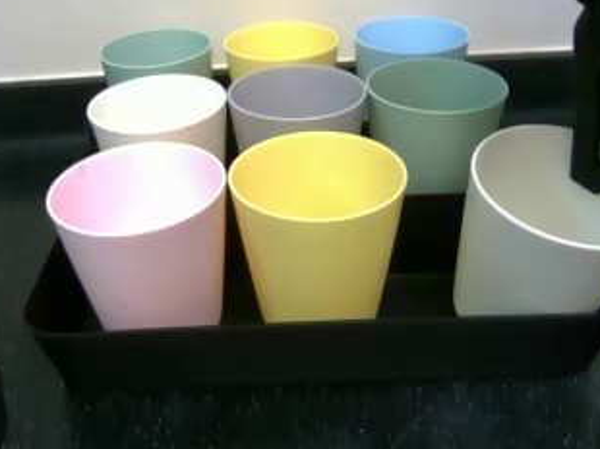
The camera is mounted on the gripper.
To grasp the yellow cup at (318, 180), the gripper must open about 7 cm.
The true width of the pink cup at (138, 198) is 7 cm.
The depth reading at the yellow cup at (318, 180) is 32 cm.
